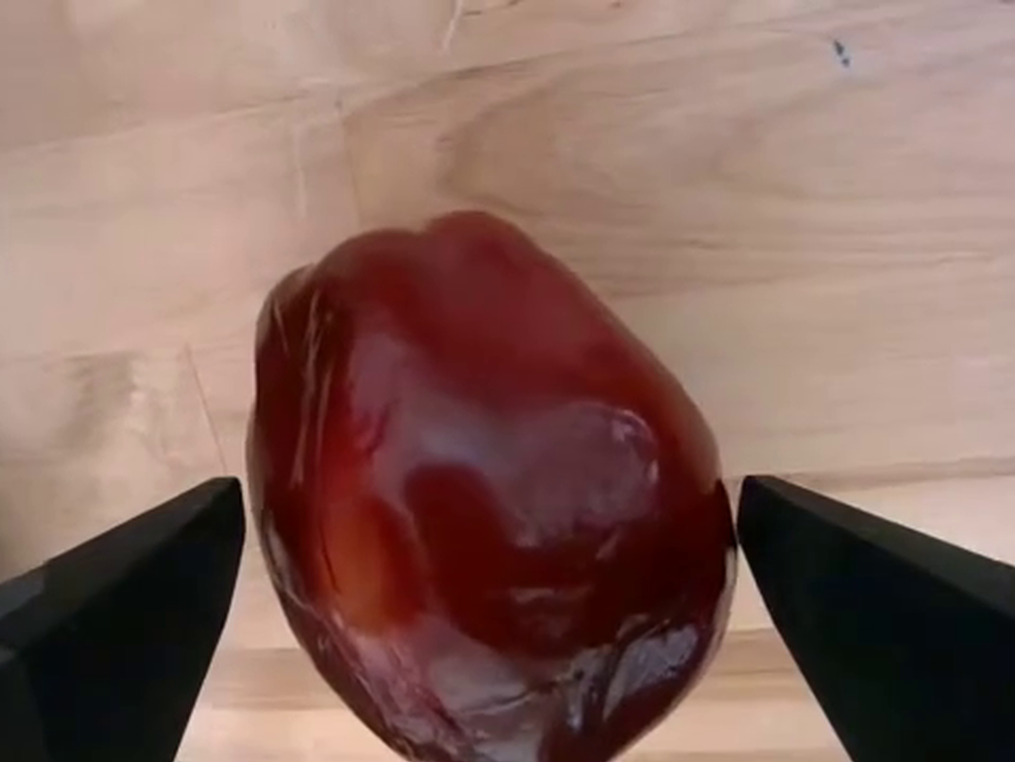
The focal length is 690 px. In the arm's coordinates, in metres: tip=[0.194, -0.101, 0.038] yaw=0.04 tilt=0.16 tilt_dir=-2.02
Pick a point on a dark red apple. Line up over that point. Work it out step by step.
Dark red apple: pixel (491, 489)
Spot straight below the gripper: (485, 508)
Gap right in the image ≈ 0.000 m
Gap up in the image ≈ 0.018 m
Image right, in the arm's axes = (cos(yaw), sin(yaw)) = (cos(0.04), sin(0.04)) = (0.999, 0.040)
Image up, in the arm's axes = (-sin(yaw), cos(yaw)) = (-0.040, 0.999)
Move = gap right × image right + gap up × image up = 0.000 × (0.999, 0.040) + 0.018 × (-0.040, 0.999) = (-0.001, 0.018) m
Target = tip + move = (0.194, -0.101) + (-0.001, 0.018) = (0.193, -0.083) m
Length of the move = √((-0.001)² + 0.018²) = 0.018 m
Lined up to begin with (within 0.02 m)? 0.018 < 0.02, so yes
